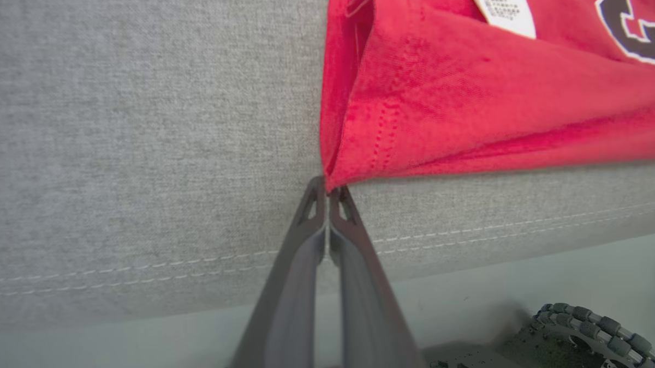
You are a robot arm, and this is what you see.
what depth is the surface at x=549, y=39 at
No need to be exact. Answer: Roughly 0.12 metres
Taking depth into account, what's the distance between the surface at x=549, y=39 and the surface at x=233, y=90? No need to be exact. Answer: Roughly 0.15 metres
Length of the straight line joining the surface at x=584, y=104 and the surface at x=540, y=253? No need to be exact. Answer: Roughly 0.08 metres
Depth estimate for the surface at x=555, y=118, please. No need to be exact. Answer: Roughly 0.11 metres
Estimate depth: the surface at x=233, y=90. No need to be exact. Answer: Roughly 0.10 metres
Distance of the surface at x=424, y=78 relative to the surface at x=256, y=244? No need to be exact. Answer: Roughly 0.09 metres
